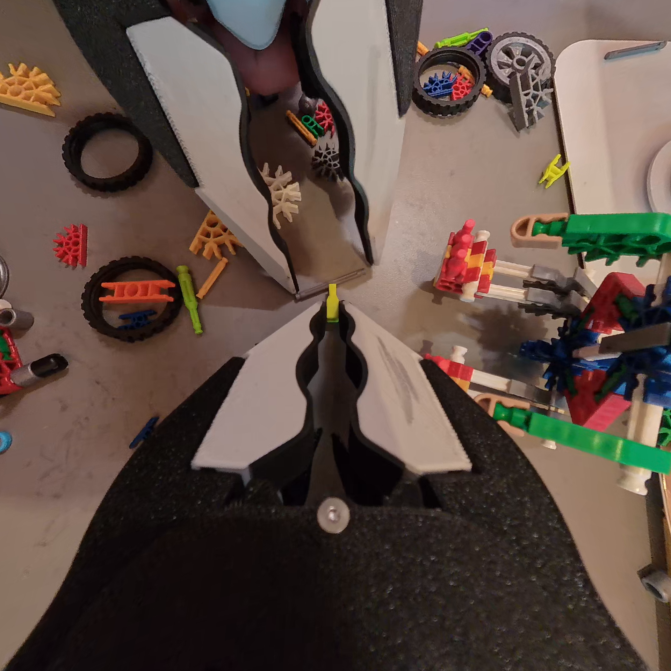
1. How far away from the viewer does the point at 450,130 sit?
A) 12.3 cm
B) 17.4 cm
B
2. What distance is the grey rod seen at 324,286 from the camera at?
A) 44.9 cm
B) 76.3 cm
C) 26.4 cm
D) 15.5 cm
D
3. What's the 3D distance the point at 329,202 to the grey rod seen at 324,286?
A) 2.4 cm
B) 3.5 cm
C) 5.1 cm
C
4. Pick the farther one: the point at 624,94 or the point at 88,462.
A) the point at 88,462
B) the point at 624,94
B
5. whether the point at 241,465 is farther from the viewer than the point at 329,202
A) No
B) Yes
A
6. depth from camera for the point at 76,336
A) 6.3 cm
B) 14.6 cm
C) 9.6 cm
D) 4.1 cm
B
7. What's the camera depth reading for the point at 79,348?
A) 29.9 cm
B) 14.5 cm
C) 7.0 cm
B
